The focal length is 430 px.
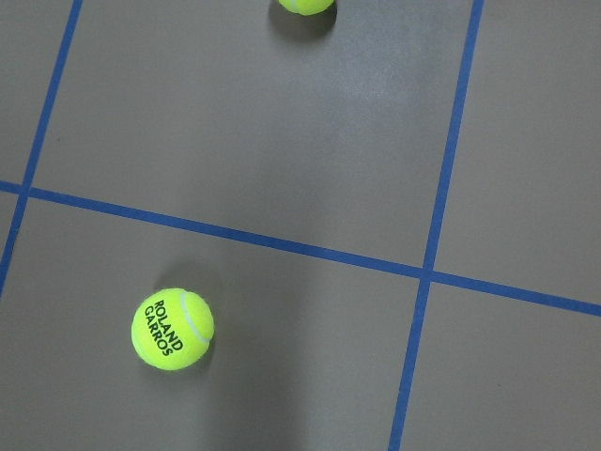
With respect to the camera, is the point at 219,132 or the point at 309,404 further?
the point at 219,132

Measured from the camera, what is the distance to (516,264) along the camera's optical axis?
1.325 feet

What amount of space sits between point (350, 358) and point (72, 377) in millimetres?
267

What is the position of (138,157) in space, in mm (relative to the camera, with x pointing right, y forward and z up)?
(-162, 432, 66)

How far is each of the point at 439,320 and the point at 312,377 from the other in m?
0.13

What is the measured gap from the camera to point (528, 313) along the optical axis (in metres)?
0.40

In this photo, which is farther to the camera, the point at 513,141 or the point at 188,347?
the point at 513,141

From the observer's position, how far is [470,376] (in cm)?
39.7

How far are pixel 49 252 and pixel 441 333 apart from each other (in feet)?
1.27

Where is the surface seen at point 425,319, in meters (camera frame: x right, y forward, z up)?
(0.117, 0.403, -0.089)

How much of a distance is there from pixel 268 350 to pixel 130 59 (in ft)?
1.06

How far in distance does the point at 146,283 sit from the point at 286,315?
0.457 ft

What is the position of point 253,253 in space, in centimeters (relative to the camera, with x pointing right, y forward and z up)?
(-4.6, 41.7, -2.8)

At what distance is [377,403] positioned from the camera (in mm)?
399

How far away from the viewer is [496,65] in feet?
1.38

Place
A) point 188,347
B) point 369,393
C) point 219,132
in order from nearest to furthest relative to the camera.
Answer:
point 188,347 < point 369,393 < point 219,132

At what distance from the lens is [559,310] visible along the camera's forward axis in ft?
1.31

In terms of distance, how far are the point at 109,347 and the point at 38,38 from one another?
325 mm

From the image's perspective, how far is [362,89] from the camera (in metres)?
0.43

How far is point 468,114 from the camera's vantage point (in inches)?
16.50

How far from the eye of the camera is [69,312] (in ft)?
1.38

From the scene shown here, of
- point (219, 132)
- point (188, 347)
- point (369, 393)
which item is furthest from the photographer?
point (219, 132)
